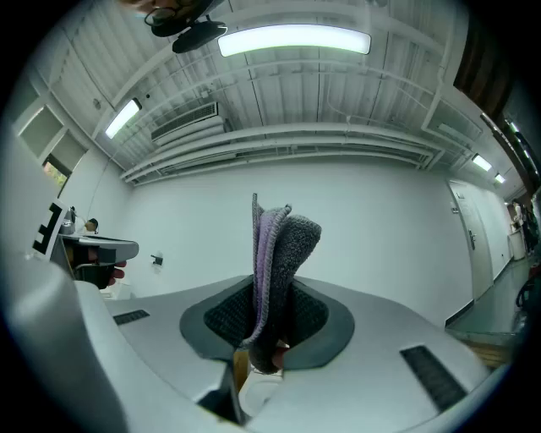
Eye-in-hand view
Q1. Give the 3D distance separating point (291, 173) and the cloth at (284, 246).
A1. About 157 centimetres.

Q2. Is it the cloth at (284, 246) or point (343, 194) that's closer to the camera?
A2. The cloth at (284, 246), it seems.

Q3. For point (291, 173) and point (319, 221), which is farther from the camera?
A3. It would be point (291, 173).

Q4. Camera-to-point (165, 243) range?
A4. Maybe 142 centimetres.

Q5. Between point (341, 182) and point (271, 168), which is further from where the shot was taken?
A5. The farther one is point (271, 168).

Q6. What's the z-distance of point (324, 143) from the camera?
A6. That's 140 centimetres.

